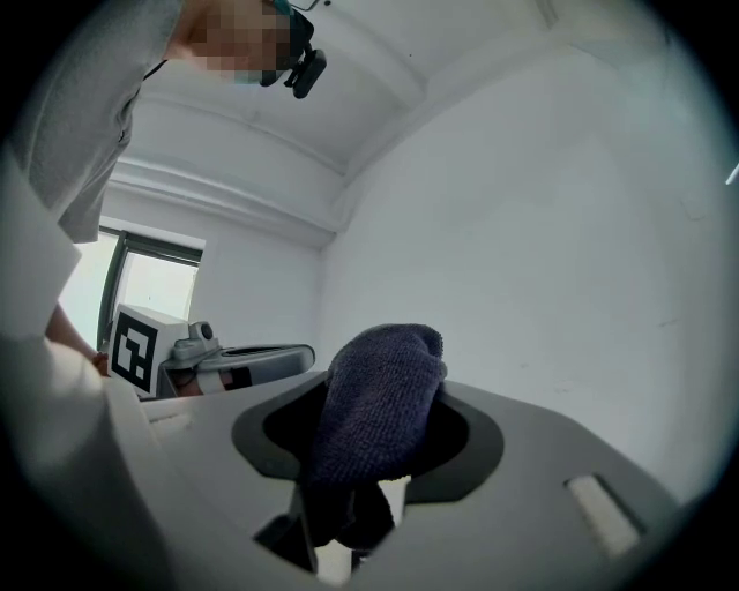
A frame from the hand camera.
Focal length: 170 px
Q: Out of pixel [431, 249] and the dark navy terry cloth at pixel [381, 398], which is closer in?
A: the dark navy terry cloth at pixel [381, 398]
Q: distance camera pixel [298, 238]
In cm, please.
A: ~151.1 cm
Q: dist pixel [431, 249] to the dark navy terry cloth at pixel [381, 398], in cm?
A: ~82.8 cm
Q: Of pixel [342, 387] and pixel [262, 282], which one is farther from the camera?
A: pixel [262, 282]
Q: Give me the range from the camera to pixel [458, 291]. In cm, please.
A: ~66.3 cm
